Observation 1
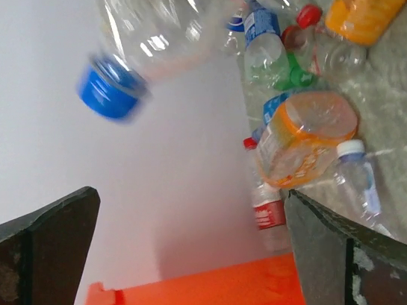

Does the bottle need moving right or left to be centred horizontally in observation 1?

Left

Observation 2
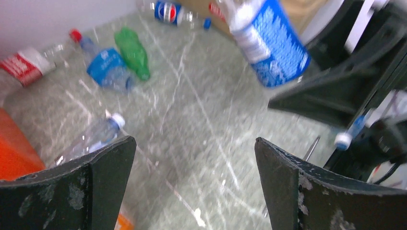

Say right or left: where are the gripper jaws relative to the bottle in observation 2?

Right

